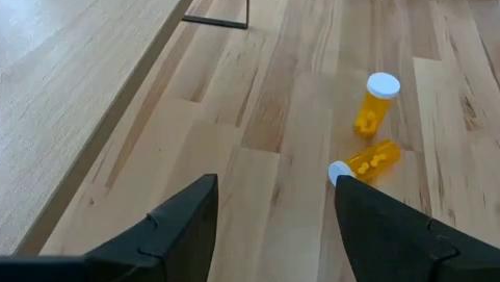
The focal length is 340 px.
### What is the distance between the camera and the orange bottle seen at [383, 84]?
It's roughly 28.7 cm from the lens.

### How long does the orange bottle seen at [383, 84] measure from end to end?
Around 6.4 cm long.

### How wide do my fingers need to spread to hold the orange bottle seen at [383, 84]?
2.3 cm wide.

